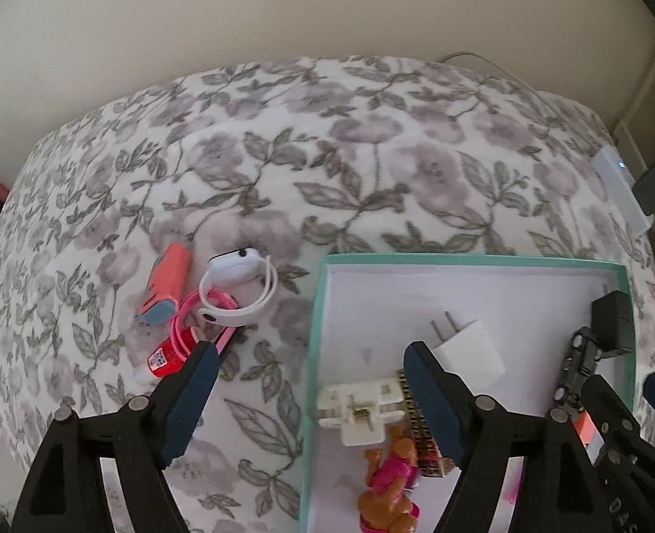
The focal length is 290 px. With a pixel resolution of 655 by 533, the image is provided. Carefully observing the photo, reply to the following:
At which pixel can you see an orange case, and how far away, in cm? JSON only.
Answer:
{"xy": [166, 282], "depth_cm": 18.3}

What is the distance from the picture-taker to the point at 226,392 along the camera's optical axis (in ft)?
0.635

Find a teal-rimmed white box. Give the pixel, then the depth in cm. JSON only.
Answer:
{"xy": [316, 322], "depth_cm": 17.8}

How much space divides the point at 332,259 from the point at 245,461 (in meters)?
0.166

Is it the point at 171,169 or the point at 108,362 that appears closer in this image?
the point at 108,362

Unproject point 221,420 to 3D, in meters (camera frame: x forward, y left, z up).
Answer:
(0.186, 0.080, -0.118)

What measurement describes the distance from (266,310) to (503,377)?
19.0 cm

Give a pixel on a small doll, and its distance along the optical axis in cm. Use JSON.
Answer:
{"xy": [388, 490], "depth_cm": 12.9}

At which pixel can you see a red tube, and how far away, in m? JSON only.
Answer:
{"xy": [166, 355], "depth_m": 0.188}

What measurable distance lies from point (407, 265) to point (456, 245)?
54 mm

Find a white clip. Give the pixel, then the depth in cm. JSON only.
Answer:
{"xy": [357, 409], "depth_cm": 14.2}

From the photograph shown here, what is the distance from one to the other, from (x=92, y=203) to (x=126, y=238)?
11.8cm

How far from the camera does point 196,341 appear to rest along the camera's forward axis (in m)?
0.190

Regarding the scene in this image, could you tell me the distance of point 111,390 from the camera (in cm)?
19.7

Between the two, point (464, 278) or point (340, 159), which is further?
point (340, 159)

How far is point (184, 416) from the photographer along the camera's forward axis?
7.0 cm

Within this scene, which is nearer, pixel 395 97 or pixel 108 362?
pixel 108 362

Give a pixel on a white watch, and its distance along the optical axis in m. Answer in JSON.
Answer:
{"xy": [241, 289], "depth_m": 0.220}

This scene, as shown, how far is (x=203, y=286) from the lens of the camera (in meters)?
0.187

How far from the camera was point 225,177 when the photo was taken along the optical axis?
0.258 meters

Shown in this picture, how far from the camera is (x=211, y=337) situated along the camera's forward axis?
209 millimetres

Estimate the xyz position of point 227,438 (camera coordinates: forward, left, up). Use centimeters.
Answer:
(18.1, 7.5, -13.2)

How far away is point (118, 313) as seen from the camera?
22.3cm
